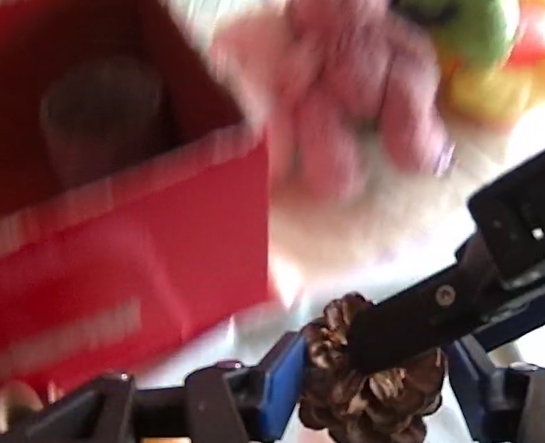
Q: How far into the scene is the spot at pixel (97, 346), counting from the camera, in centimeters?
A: ~24 cm
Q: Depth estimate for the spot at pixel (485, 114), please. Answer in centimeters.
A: ~35 cm
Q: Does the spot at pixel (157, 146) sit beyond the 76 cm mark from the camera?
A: no
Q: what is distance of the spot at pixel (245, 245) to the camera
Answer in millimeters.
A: ~240 mm
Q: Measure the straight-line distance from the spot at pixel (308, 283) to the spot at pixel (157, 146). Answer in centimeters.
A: ~13 cm
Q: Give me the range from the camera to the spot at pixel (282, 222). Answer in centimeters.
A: ~32 cm
